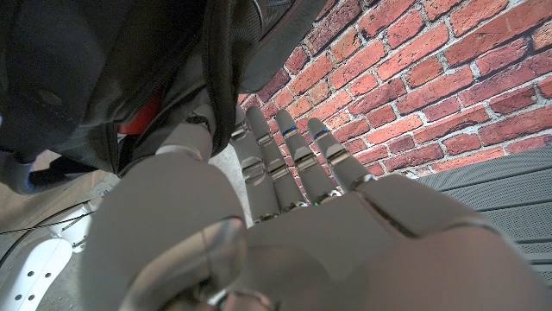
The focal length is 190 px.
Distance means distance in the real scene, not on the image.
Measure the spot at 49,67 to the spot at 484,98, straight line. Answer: 88.5cm
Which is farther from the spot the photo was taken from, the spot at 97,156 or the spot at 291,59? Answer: the spot at 291,59
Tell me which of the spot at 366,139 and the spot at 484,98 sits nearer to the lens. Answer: the spot at 484,98
